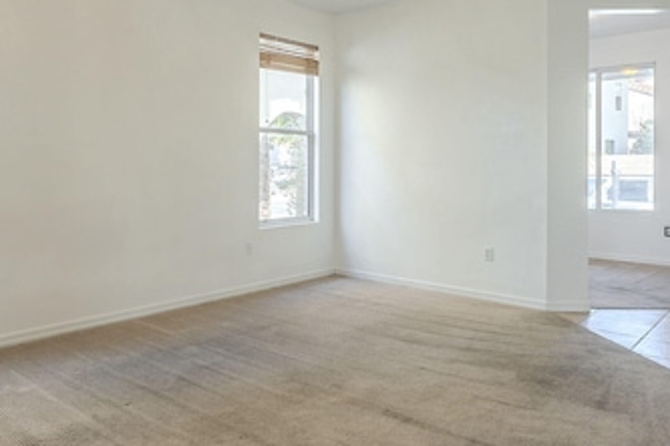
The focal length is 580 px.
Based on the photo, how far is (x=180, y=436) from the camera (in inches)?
104

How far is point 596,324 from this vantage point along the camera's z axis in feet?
16.6

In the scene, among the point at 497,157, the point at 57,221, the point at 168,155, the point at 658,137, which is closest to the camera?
the point at 57,221

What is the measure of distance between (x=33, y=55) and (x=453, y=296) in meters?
4.26

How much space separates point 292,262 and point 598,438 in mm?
3626

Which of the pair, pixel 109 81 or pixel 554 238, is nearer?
pixel 109 81

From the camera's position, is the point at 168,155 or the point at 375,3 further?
the point at 375,3

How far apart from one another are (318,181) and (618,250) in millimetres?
4367

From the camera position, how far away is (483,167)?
5687mm

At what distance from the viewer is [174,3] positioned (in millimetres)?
4612

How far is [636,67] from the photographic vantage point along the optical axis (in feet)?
26.4

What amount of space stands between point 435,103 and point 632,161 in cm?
371

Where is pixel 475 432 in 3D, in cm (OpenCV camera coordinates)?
(61, 95, 293)

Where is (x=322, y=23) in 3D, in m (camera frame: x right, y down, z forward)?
(-0.15, -2.25, 6.30)

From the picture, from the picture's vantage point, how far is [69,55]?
3863mm

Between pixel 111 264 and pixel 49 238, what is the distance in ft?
1.92

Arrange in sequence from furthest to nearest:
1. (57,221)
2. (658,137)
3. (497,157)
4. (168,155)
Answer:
(658,137)
(497,157)
(168,155)
(57,221)

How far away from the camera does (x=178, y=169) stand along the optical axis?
4.82m

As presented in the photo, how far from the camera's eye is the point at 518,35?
535cm

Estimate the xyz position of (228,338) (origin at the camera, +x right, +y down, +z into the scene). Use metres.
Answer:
(-0.78, 0.81, 4.13)

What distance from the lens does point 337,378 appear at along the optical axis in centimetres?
351

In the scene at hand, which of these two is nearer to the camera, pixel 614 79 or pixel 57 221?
pixel 57 221

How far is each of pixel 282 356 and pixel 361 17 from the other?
4.03 meters
